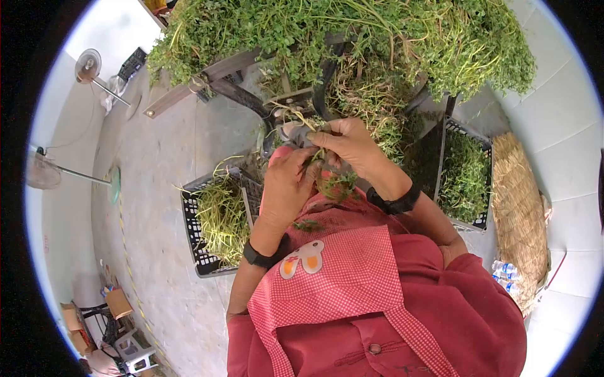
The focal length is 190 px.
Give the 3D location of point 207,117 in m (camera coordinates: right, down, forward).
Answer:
(-0.838, -0.559, 1.184)

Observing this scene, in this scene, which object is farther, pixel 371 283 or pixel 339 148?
pixel 339 148

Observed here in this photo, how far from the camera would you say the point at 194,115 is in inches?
47.67

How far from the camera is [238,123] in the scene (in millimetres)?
1138

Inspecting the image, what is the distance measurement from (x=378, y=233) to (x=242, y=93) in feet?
1.807

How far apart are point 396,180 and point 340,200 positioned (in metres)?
0.150

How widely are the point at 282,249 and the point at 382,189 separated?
209mm

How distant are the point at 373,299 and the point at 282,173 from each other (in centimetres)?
19.6

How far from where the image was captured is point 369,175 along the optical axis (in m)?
0.281

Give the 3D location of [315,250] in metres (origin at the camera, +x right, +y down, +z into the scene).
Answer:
(-0.005, 0.079, 0.252)

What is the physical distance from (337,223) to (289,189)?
120mm

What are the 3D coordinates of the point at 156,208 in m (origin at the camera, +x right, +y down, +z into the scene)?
(-1.238, 0.121, 1.081)

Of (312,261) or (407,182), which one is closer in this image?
(312,261)

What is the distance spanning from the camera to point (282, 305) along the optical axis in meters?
0.187

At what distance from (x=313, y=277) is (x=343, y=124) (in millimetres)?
218

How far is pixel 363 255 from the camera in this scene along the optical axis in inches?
8.99

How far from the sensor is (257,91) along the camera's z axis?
115.7 centimetres

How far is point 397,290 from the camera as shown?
18.2 centimetres

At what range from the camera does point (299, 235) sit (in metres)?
0.342

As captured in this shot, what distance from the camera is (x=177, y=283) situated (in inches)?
38.28
